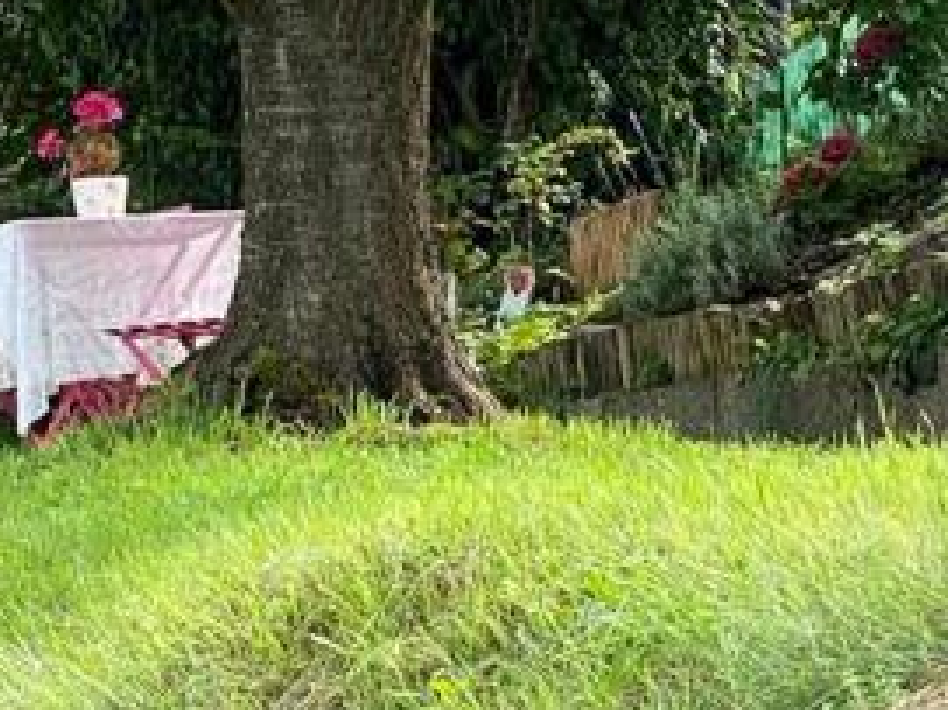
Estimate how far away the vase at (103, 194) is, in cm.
931.2
